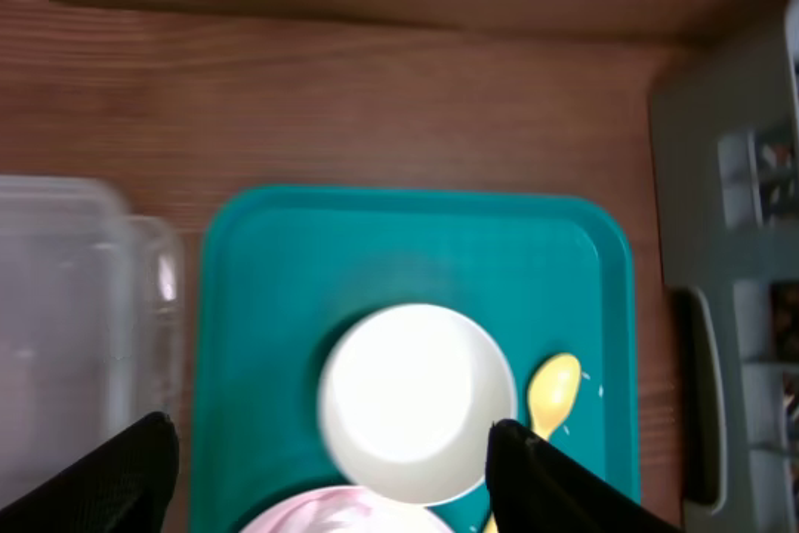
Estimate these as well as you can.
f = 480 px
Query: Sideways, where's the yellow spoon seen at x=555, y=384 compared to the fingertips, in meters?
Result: Measured left/right from the fingertips, the yellow spoon seen at x=555, y=384 sits 0.155 metres to the right.
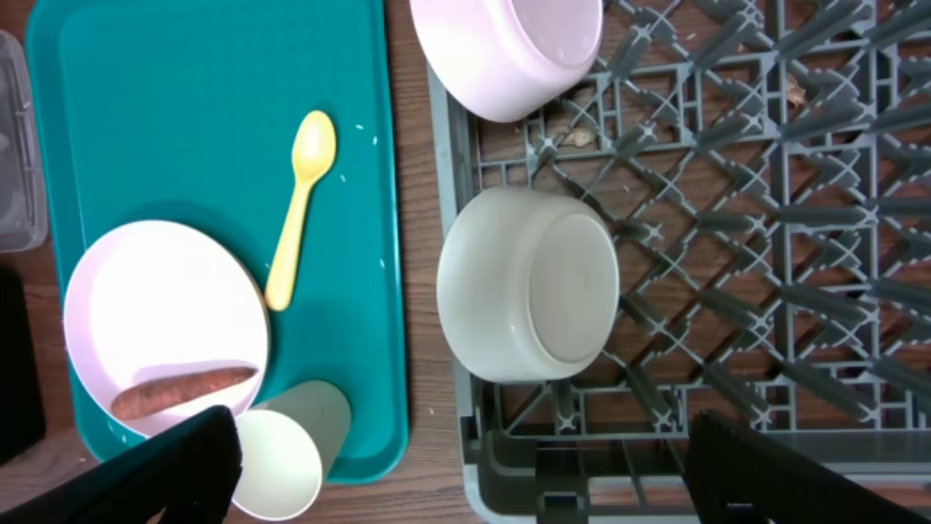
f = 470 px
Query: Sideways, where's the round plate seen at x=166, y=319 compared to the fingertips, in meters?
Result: Measured left/right from the fingertips, the round plate seen at x=166, y=319 sits 0.254 metres to the left.
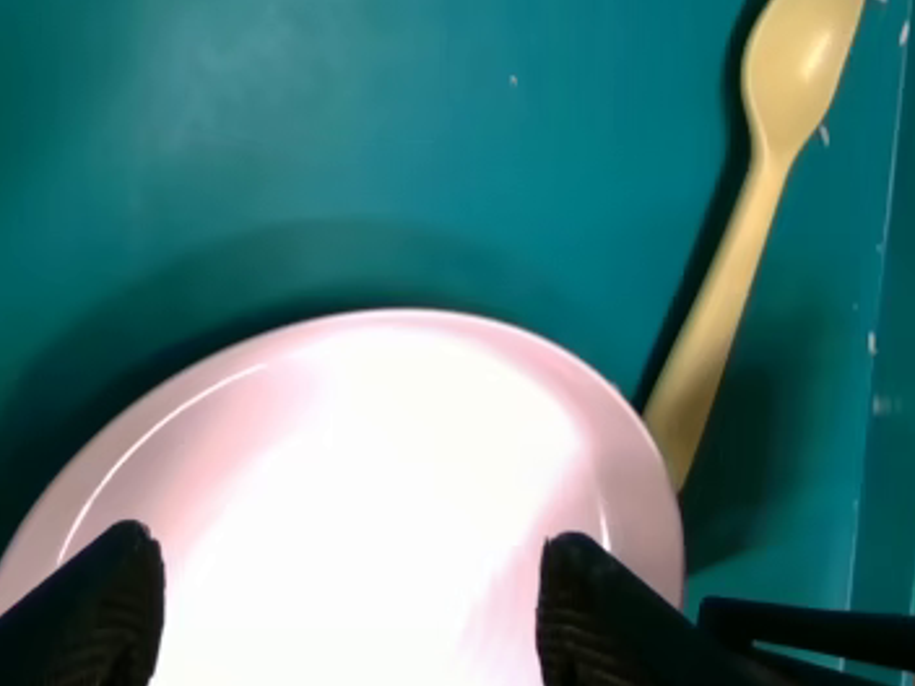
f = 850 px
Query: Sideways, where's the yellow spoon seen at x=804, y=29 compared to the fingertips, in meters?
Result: Measured left/right from the fingertips, the yellow spoon seen at x=804, y=29 sits 0.118 metres to the right.
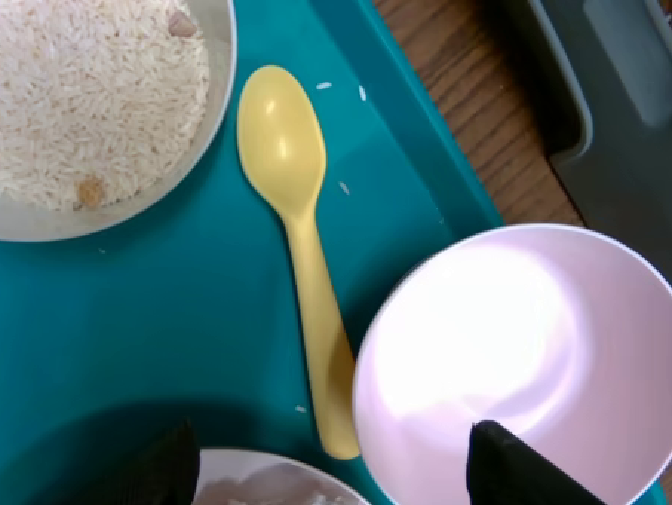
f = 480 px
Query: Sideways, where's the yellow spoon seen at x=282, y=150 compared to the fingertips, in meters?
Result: Measured left/right from the fingertips, the yellow spoon seen at x=282, y=150 sits 0.019 metres to the left.
